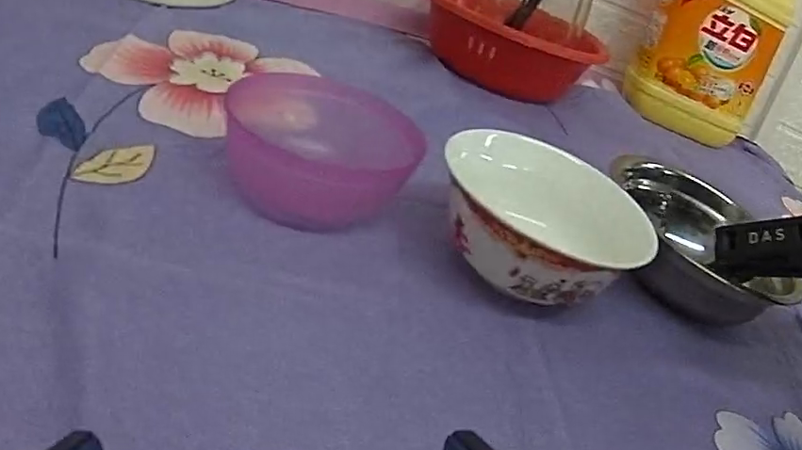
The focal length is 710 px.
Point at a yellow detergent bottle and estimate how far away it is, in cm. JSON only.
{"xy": [724, 14], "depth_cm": 56.5}
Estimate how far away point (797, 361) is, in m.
0.35
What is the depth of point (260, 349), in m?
0.26
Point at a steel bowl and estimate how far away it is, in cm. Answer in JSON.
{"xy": [682, 205], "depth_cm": 39.9}
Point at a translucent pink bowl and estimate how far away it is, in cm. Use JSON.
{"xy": [326, 175], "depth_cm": 29.5}
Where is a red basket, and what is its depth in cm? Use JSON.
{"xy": [525, 65], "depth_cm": 53.1}
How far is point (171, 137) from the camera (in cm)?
36.4
